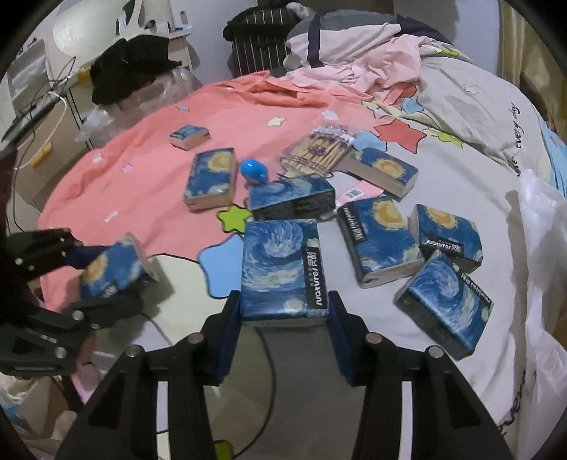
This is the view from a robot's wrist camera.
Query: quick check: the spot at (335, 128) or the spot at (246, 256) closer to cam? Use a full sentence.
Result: Weighing the spot at (335, 128) against the spot at (246, 256) for camera distance, the nearer is the spot at (246, 256).
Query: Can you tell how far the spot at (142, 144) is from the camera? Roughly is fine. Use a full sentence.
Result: The distance from the camera to the spot at (142, 144) is 0.34 meters.
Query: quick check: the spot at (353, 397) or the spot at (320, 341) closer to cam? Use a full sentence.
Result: Between the spot at (353, 397) and the spot at (320, 341), the lens is nearest to the spot at (353, 397).
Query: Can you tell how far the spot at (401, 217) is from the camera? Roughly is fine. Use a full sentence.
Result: Measured from the camera, the spot at (401, 217) is 0.14 meters away.
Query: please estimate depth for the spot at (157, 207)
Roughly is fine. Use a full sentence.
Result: Along the camera's viewing axis, the spot at (157, 207) is 0.21 meters out.
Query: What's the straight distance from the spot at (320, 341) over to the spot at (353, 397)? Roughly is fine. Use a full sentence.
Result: The estimated distance from the spot at (353, 397) to the spot at (320, 341) is 0.04 meters.
